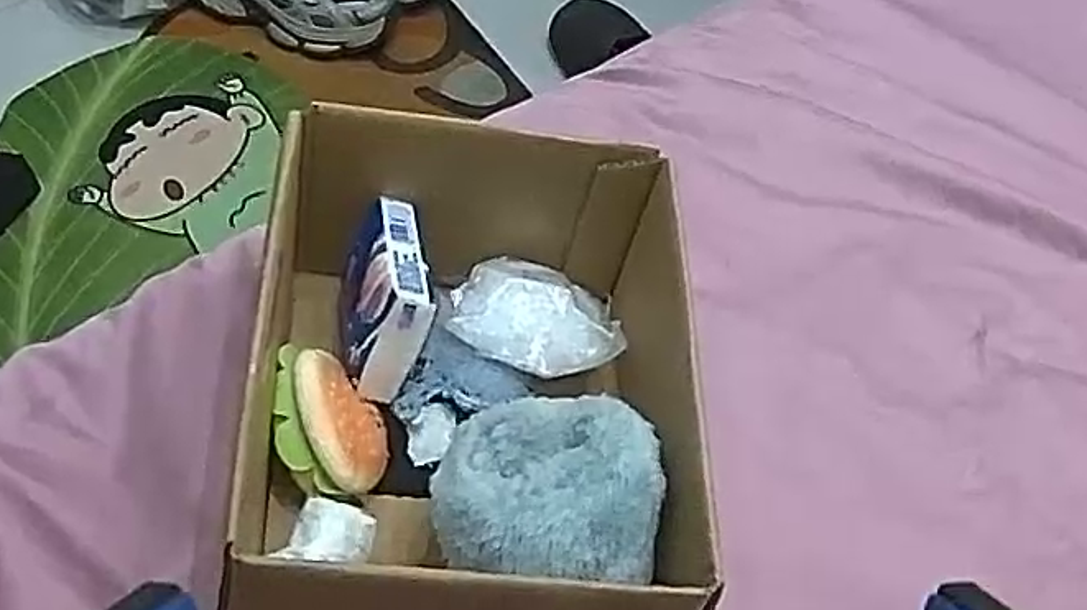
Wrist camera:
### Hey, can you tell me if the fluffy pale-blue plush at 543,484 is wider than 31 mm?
Yes.

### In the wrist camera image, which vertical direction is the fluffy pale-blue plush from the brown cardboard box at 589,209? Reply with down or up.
Down.

